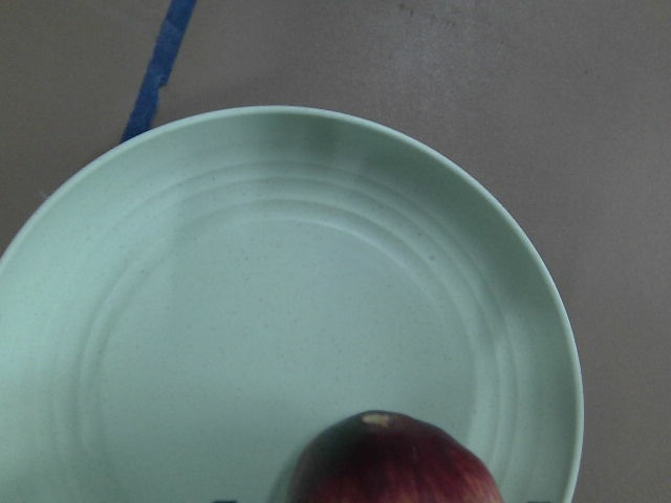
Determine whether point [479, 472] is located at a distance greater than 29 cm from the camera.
No
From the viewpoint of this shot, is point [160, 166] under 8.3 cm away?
No
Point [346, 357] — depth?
Around 19.9 cm
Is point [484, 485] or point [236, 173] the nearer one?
Point [484, 485]
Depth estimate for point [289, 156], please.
Around 18.7 cm
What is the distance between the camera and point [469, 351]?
Around 19.8 cm
